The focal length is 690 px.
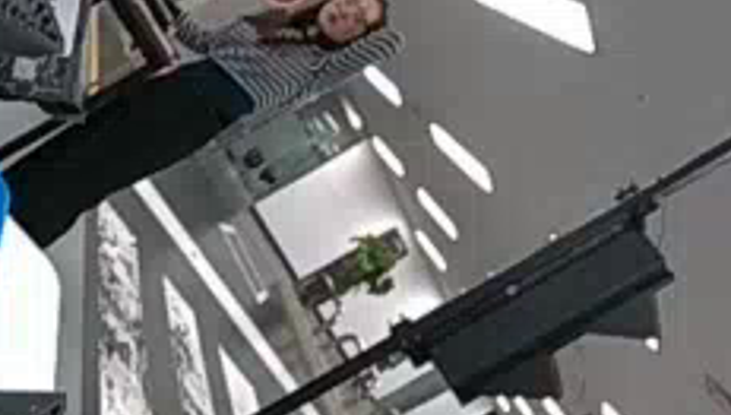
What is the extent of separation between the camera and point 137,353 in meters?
3.240

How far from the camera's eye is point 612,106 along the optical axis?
3721 millimetres

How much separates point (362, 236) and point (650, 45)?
4.290 meters

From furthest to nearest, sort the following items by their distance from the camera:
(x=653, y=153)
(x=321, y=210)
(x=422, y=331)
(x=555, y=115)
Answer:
(x=321, y=210) > (x=555, y=115) > (x=653, y=153) > (x=422, y=331)

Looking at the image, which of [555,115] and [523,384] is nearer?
[523,384]

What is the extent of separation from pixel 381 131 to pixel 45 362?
6.519 meters

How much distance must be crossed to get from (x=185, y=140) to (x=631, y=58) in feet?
7.429

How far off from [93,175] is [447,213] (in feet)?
18.786

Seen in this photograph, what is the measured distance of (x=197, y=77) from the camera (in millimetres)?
2080

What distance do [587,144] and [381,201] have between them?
124.88 inches

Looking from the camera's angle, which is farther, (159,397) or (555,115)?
(555,115)

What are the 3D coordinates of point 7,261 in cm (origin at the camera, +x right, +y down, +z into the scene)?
(-40.8, 6.1, 74.7)

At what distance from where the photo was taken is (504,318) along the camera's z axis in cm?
200.0

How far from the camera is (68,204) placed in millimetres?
1982

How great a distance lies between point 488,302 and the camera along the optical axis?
2.034 metres

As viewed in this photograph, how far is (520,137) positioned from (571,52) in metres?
1.255

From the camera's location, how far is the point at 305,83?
89.93 inches

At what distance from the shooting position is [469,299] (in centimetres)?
198.4

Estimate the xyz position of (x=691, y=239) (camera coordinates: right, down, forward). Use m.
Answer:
(1.699, 0.168, 3.759)

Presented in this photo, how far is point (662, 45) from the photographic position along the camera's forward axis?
10.139 feet

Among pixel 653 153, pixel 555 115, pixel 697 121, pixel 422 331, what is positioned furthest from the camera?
pixel 555 115

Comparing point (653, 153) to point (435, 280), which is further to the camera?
point (435, 280)

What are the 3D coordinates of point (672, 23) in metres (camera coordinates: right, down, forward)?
(1.255, -0.757, 2.955)
